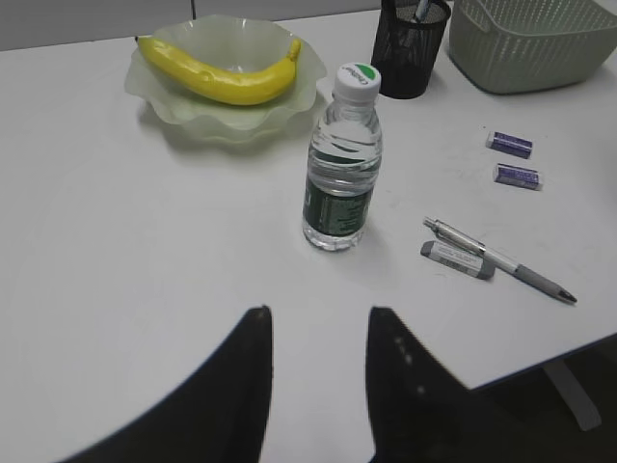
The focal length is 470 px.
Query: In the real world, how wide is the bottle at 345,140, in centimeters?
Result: About 5.4 cm, judging by the image.
